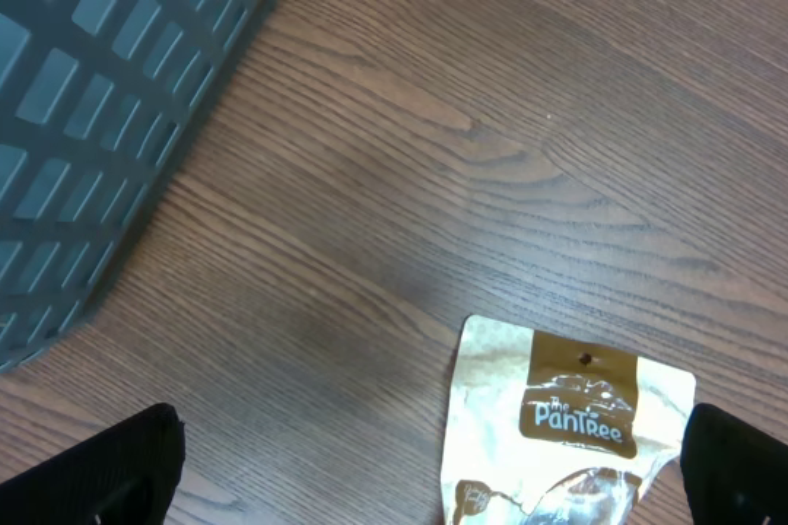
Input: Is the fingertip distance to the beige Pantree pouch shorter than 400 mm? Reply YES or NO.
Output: YES
